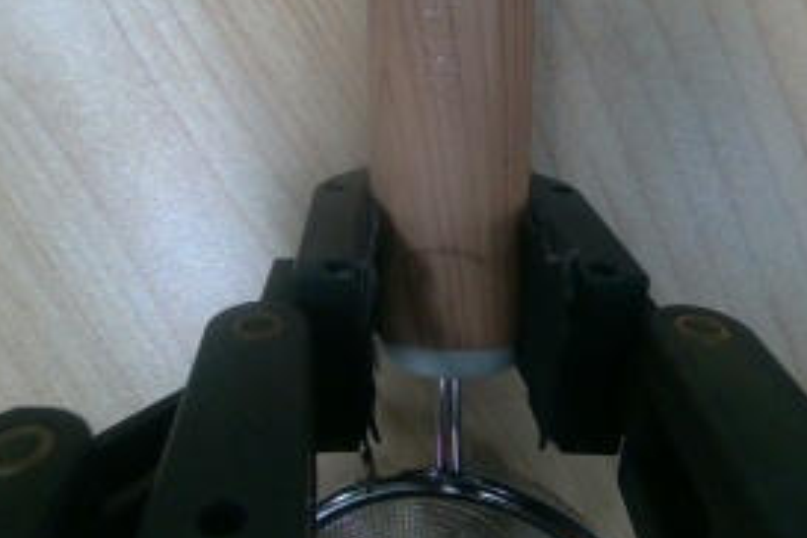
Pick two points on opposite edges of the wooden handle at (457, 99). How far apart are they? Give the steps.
True size ≈ 2.2 cm
Edges: (370, 99), (530, 99)
Apparent size = 530 − 370 = 160 px
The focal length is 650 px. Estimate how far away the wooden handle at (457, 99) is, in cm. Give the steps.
Distance = focal length × true size ÷ apparent size = 650 × 2.2 ÷ 160 = 8.9 cm
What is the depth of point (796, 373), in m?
0.123
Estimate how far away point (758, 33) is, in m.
0.113
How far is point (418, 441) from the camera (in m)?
0.104
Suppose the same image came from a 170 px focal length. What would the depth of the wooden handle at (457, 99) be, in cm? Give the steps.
Distance = focal length × true size ÷ apparent size = 170 × 2.2 ÷ 160 = 2.3 cm
